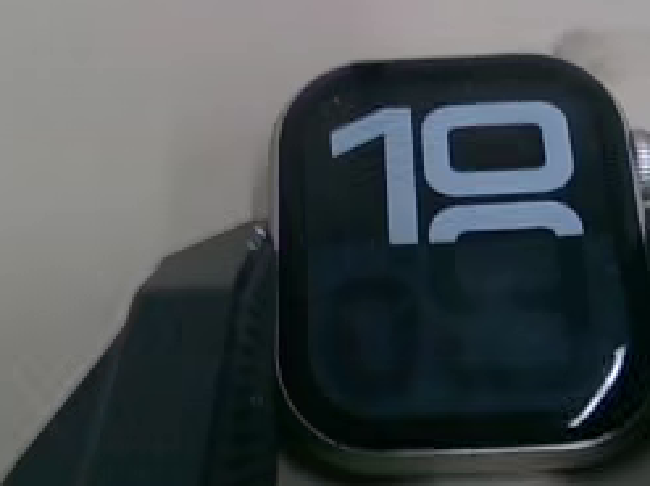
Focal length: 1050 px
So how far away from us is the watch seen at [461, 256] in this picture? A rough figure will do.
9 centimeters
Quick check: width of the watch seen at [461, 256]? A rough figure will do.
3 centimeters
